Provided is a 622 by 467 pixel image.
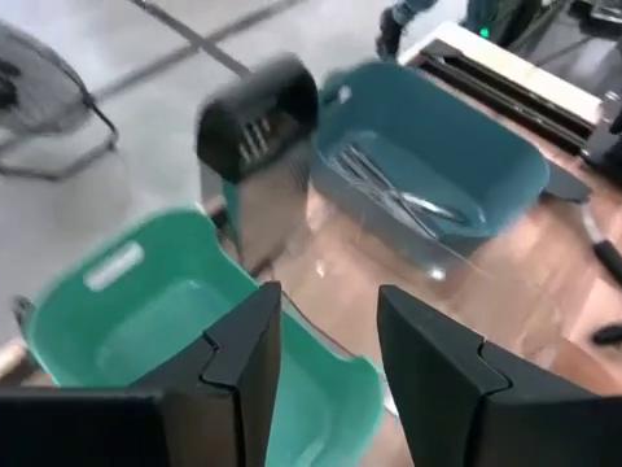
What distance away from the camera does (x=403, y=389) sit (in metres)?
0.088

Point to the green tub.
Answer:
[154, 318]

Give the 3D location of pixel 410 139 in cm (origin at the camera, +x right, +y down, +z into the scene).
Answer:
(14.9, -14.1, 64.0)

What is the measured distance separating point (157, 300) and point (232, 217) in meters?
0.143

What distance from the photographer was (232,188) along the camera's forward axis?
1.200 ft

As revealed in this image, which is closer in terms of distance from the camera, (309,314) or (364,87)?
(309,314)

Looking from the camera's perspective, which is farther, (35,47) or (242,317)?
(35,47)

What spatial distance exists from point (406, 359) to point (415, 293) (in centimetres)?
46.0

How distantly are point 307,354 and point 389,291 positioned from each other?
13.51 inches

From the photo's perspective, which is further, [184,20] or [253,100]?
[184,20]

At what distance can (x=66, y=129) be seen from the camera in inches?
55.57

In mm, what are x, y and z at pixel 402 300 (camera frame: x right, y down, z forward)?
(20, 15, 95)

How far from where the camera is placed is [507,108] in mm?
736

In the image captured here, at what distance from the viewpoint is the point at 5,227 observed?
1.413 metres

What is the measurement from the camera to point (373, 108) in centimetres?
63.3

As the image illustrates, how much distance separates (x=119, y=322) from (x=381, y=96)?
1.518ft

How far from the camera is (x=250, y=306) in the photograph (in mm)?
89

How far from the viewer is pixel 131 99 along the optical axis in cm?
185.6
